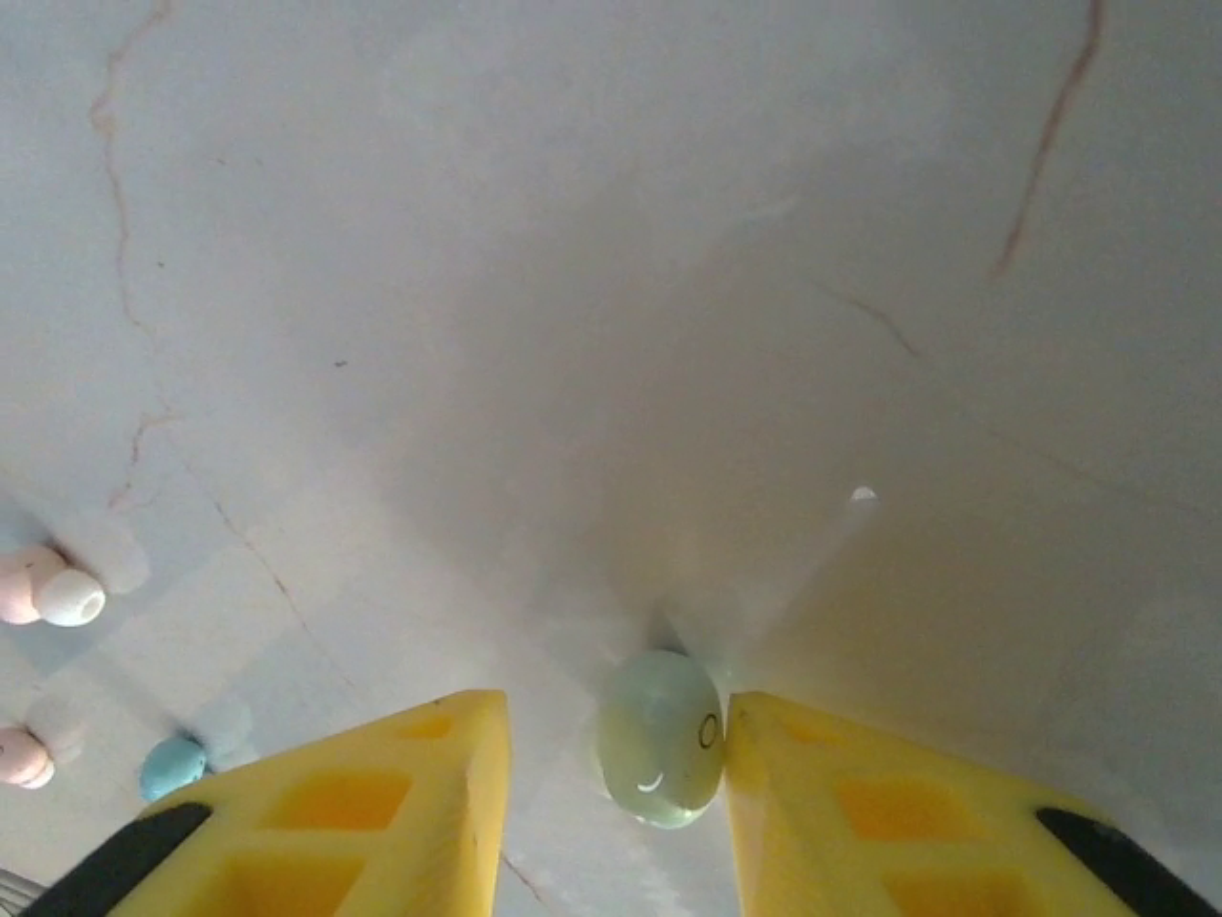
What is the depth value of the loose mint earbud?
A) 4.9 cm
B) 15.6 cm
C) 8.8 cm
D) 2.7 cm
C

What's the actual width across the loose mint earbud in cm?
1.6 cm

